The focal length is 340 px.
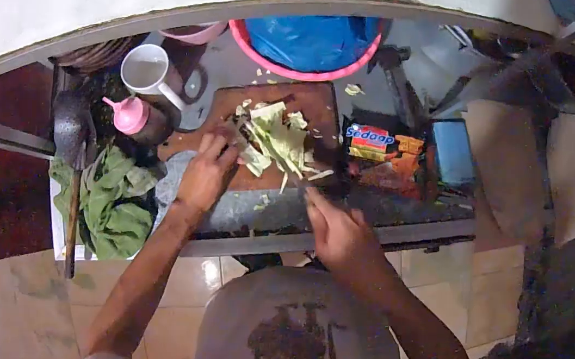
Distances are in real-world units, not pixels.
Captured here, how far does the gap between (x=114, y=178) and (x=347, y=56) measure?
0.409 meters

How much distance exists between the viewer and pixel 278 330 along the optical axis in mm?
380

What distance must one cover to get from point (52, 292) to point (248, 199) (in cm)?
144.5

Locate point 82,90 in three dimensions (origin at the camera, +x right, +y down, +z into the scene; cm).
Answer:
(-36.8, -17.2, 51.8)

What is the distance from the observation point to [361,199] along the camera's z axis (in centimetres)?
53.8

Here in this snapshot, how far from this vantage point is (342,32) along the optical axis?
469 mm

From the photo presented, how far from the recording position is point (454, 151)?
1.874 ft

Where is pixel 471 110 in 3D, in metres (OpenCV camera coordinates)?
(0.363, -0.139, 0.578)

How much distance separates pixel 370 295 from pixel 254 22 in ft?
1.360

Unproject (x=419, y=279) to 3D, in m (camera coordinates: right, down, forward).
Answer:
(0.587, 0.422, 1.340)

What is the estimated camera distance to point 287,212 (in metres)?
0.559

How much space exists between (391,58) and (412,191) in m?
0.255

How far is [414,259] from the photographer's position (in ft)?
4.406

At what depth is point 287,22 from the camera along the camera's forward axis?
0.450m

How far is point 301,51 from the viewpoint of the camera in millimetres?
472

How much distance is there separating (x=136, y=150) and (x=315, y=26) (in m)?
0.342

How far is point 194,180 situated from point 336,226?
21.9cm

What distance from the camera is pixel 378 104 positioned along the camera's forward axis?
1.896ft
